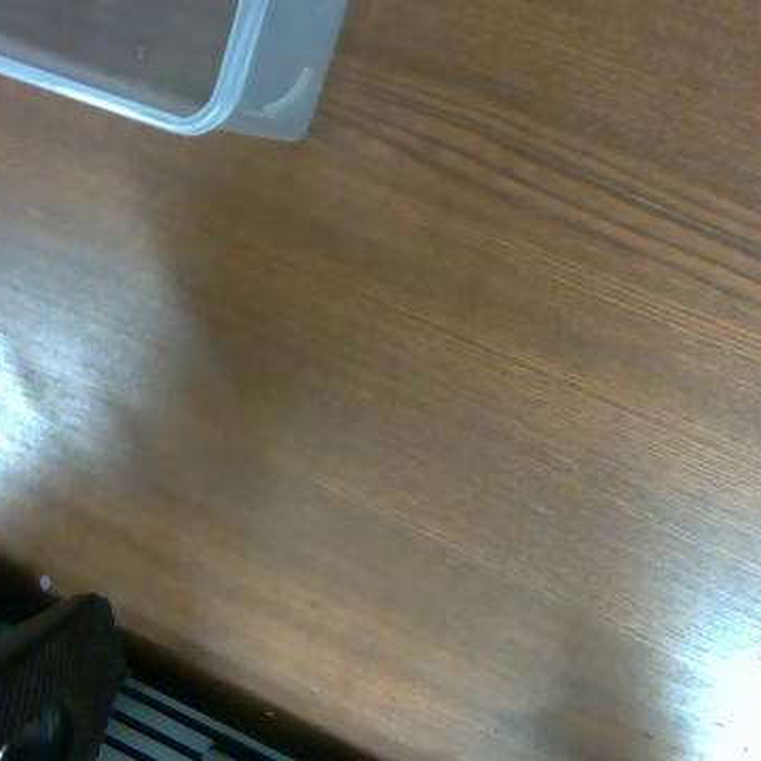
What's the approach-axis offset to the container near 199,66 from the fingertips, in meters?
0.306 meters.
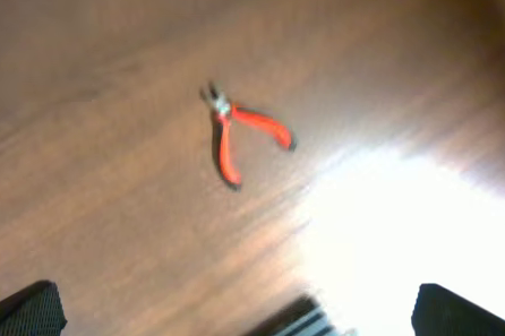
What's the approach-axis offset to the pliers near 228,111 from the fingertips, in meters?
0.299 meters.
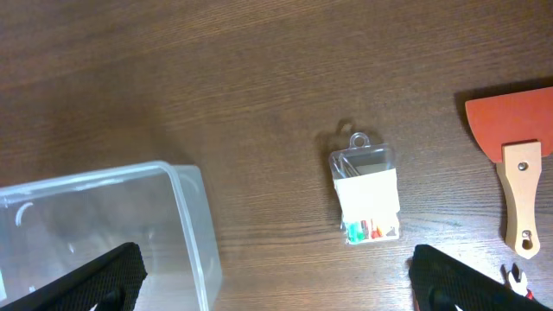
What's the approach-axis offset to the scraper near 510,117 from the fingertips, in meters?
0.210 meters.
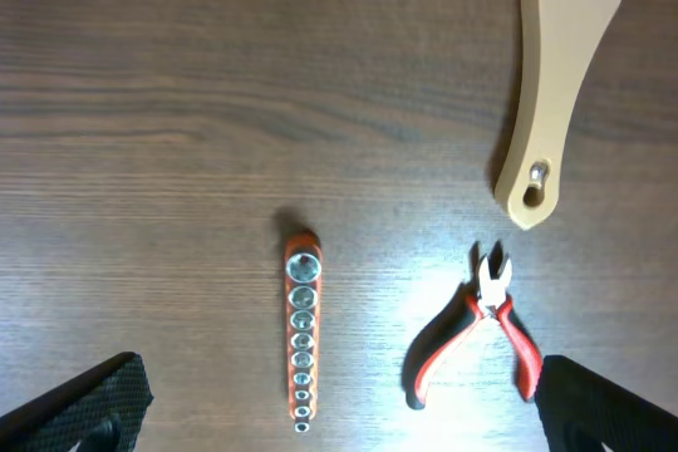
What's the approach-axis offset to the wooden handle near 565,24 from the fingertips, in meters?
0.109 meters.
